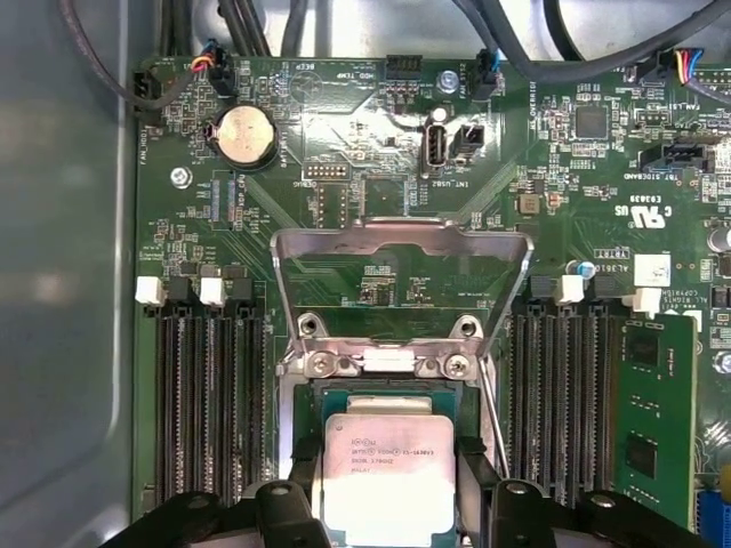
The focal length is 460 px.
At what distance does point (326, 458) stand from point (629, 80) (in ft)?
0.56

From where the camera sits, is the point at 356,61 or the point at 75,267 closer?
the point at 75,267

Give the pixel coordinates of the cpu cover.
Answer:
(400, 234)

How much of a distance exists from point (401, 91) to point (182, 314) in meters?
0.11

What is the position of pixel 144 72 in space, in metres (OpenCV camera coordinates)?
(-0.073, -0.070, 0.151)

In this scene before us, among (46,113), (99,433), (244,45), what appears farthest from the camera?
(244,45)

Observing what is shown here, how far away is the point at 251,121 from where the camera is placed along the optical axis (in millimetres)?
155

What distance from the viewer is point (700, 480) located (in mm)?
159

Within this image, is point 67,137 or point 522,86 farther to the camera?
point 522,86

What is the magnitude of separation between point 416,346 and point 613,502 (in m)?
0.07

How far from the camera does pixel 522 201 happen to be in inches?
6.24

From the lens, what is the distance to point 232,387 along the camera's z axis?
158mm

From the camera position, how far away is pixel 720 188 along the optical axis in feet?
0.53

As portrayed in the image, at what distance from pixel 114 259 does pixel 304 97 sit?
86 mm

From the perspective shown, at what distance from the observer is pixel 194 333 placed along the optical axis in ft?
0.51

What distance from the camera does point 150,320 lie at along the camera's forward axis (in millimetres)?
158

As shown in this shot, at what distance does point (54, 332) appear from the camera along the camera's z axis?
12.3cm

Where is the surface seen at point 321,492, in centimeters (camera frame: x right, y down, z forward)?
(-1.3, 6.8, 14.4)
